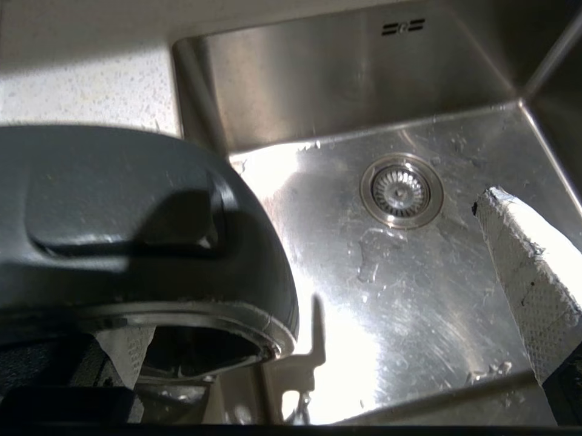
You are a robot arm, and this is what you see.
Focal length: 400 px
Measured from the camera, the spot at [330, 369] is 45.4 centimeters away.
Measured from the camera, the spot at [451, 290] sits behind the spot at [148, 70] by 12.8 centimeters.
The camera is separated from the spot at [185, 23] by 39.6 centimeters.
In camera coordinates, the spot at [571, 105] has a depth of 50.3 centimeters.
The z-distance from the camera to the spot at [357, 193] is 55.1 centimeters.
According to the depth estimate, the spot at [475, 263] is 50.8 centimeters from the camera.
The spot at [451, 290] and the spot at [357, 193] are 17.7 centimeters apart.
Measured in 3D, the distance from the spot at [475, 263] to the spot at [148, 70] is 44.3 centimeters.
